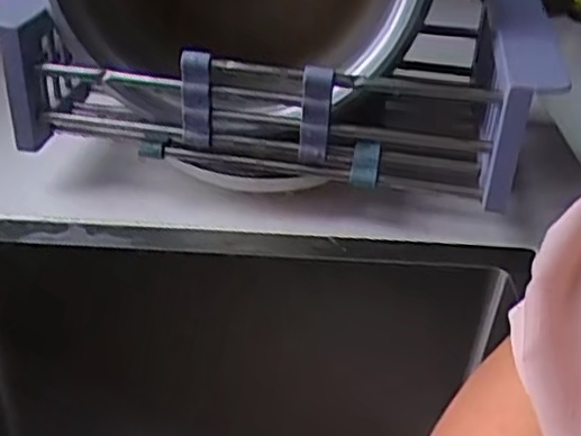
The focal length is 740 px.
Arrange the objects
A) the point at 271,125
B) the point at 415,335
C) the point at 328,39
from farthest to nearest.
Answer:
1. the point at 328,39
2. the point at 415,335
3. the point at 271,125

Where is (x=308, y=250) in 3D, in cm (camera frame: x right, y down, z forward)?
(1.2, 2.1, 47.7)

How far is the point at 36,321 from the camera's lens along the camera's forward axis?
0.503 m

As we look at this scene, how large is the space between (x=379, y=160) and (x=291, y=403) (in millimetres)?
196

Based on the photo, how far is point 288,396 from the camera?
21.45 inches

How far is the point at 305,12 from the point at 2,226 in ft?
1.175

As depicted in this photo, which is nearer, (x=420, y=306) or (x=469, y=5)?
(x=420, y=306)

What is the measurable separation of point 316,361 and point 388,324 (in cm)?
6.1

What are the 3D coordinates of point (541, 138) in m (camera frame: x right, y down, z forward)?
(0.191, -0.060, 0.563)

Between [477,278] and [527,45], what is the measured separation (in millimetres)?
151

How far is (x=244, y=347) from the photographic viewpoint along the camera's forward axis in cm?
52.3

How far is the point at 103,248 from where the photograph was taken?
46.8 cm

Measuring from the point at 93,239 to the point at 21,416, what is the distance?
0.157m

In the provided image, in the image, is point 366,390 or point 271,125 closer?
point 271,125

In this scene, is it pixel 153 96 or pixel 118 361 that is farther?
pixel 118 361

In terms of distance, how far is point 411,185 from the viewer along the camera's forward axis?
18.74 inches

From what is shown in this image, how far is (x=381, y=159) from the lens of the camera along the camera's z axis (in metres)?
0.485

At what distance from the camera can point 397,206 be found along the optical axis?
0.517 meters

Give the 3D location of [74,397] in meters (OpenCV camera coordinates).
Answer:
(-0.155, 0.129, 0.536)

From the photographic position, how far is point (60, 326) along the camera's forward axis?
50.7 cm

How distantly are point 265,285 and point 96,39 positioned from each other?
193 millimetres

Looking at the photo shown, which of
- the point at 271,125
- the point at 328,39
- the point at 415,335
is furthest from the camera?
the point at 328,39

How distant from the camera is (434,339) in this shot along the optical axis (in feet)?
1.678
